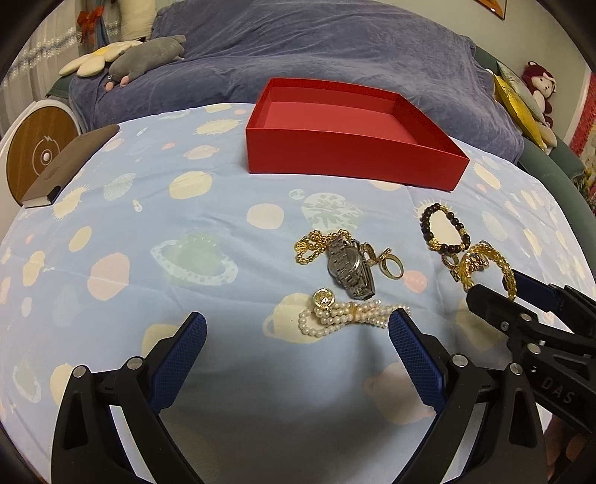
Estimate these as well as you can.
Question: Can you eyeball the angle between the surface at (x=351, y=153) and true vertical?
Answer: ~1°.

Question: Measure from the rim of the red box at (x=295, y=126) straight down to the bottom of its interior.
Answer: ~1.9 inches.

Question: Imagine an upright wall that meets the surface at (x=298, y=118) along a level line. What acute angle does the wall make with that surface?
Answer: ~89°.

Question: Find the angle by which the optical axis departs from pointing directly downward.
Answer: ~38°.

